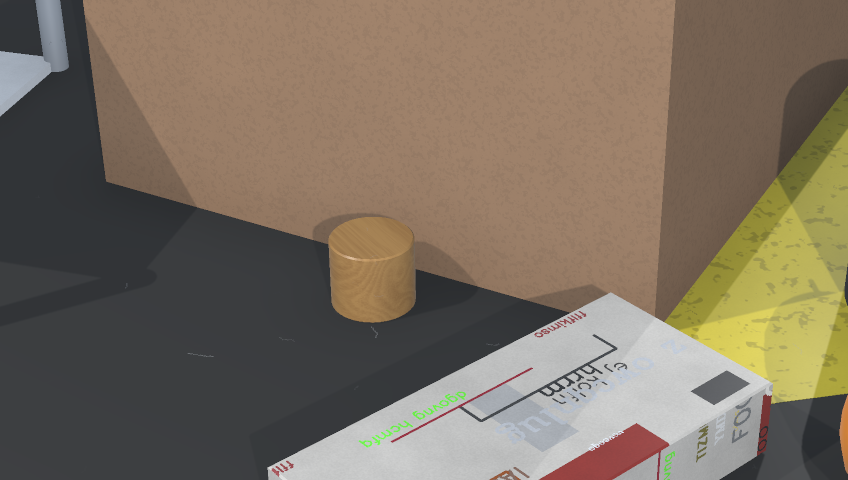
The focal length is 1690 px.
Operator: Please report the distance between the lens and the point at (142, 402). In mm, please.
Robot: About 698 millimetres
Operator: Please report the distance between the lens and the cylinder at pixel (372, 269). In mm, please.
Robot: About 731 millimetres
Operator: Please report the distance between the lens and the point at (312, 394). In mm, please.
Robot: About 701 millimetres
